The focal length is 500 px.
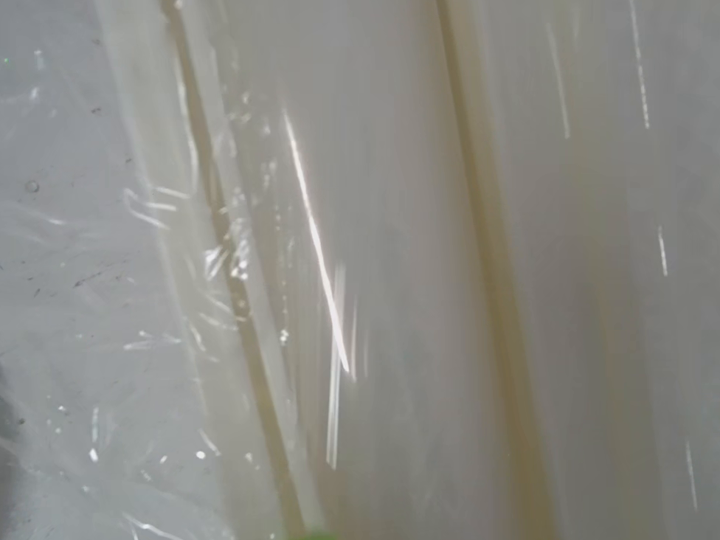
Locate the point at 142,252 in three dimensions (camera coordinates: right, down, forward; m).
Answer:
(-0.062, -0.005, 0.132)

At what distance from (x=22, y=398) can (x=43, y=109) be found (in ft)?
0.245

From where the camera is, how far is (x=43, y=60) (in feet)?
0.405

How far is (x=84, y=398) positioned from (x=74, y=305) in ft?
0.082

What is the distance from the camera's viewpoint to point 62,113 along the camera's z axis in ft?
0.411

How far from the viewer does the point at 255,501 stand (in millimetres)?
122

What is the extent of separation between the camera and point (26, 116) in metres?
0.122

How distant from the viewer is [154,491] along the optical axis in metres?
0.135

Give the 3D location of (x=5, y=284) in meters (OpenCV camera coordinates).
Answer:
(-0.096, 0.003, 0.119)

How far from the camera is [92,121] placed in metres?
0.128

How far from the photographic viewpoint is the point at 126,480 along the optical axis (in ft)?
0.431

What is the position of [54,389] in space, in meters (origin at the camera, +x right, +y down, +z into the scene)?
(-0.086, 0.031, 0.124)

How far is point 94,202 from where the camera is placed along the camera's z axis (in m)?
0.128

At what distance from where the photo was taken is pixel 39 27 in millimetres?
123
